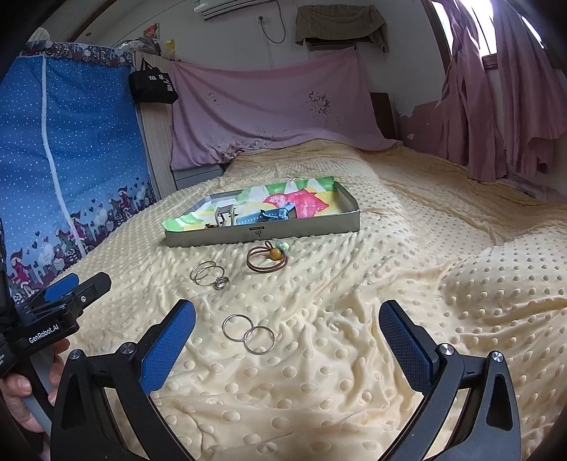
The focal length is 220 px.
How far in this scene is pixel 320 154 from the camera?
1.167m

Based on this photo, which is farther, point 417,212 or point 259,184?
point 259,184

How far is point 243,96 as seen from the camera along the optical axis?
1.570m

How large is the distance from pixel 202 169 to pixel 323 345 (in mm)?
1635

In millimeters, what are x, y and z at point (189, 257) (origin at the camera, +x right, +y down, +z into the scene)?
(-158, 30, 336)

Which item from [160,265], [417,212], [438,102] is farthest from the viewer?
[438,102]

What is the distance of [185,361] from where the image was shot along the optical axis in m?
0.157

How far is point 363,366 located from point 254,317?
0.114 metres

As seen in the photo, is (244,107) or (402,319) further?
(244,107)

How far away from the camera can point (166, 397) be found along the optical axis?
0.118 meters

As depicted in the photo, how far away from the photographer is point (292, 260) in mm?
286

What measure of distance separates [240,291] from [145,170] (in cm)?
135.0

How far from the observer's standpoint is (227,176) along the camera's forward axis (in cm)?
103.5

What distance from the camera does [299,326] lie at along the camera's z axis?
19.6 cm

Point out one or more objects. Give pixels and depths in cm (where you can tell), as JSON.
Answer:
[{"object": "blue clip", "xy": [273, 214]}, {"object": "small ring", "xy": [220, 283]}, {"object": "grey metal tray", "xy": [262, 232], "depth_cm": 34.1}, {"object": "amber bead", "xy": [276, 253], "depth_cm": 29.7}]

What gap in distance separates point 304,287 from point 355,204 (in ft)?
0.664

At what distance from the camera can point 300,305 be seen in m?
0.217

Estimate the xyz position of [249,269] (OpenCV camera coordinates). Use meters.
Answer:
(-0.046, 0.039, 0.279)
